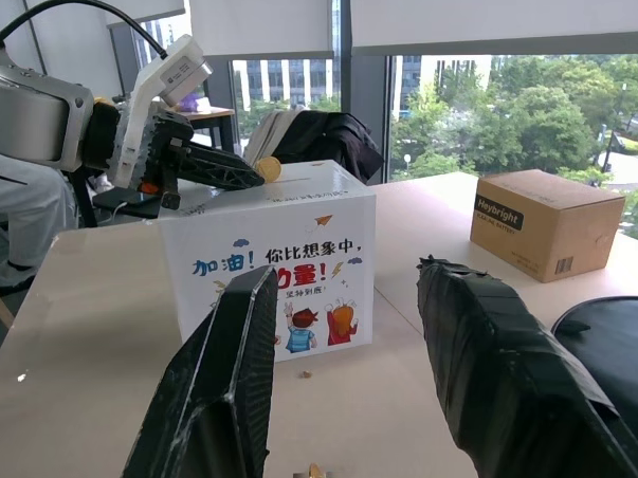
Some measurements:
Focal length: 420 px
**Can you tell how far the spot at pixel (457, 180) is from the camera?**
~79.9 cm

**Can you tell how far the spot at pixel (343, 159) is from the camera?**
~110.6 cm

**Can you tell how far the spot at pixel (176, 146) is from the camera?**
~29.3 cm

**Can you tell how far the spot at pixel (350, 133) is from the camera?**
~113.8 cm

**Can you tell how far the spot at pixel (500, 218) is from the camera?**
~50.9 cm

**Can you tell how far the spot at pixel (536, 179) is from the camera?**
~51.4 cm

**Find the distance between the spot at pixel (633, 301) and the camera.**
~40.1 cm

